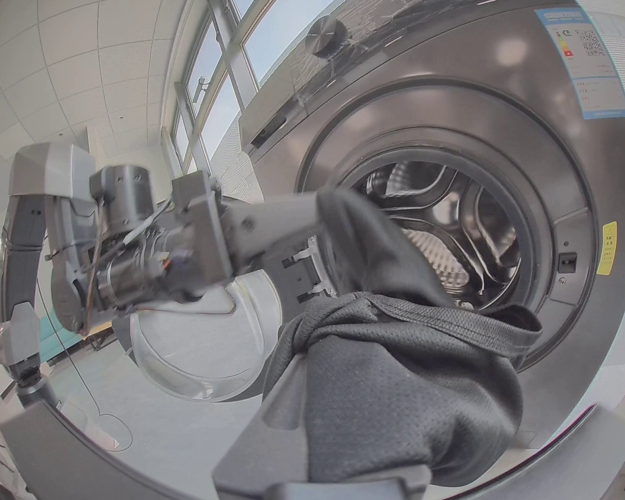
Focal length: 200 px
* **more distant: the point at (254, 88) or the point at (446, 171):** point at (254, 88)
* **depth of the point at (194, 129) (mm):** 2147
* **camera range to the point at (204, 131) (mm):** 2097
